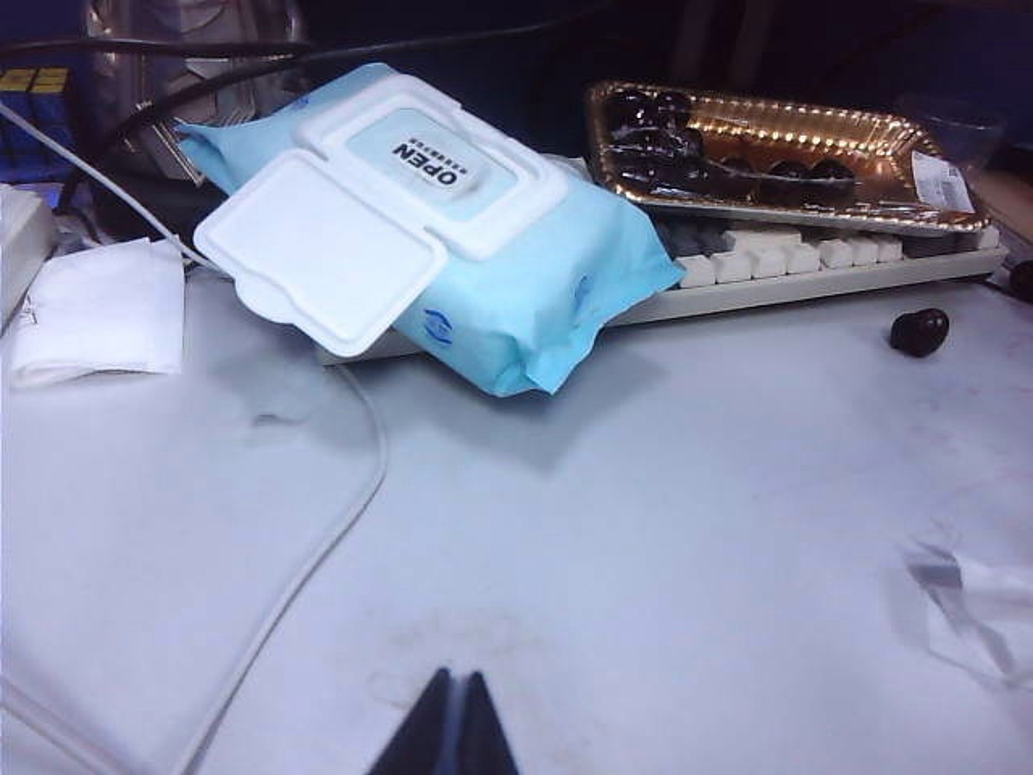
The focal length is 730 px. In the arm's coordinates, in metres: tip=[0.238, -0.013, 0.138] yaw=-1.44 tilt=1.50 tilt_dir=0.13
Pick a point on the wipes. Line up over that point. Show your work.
Wipes: at (975, 599)
Spot straight below the gripper: below the image
Gap right in the image ≈ 0.193 m
Gap up in the image ≈ 0.141 m
Image right, in the arm's axes = (cos(yaw), sin(yaw)) = (cos(-1.44), sin(-1.44)) = (0.130, -0.991)
Image up, in the arm's axes = (-sin(yaw), cos(yaw)) = (0.991, 0.130)
Move = gap right × image right + gap up × image up = 0.193 × (0.130, -0.991) + 0.141 × (0.991, 0.130) = (0.165, -0.173) m
New position = tip + move = (0.238, -0.013) + (0.165, -0.173) = (0.403, -0.186) m
Length of the move = √(0.165² + (-0.173)²) = 0.239 m
Already lined up (within 0.02 m)? 0.239 ≥ 0.02, so no
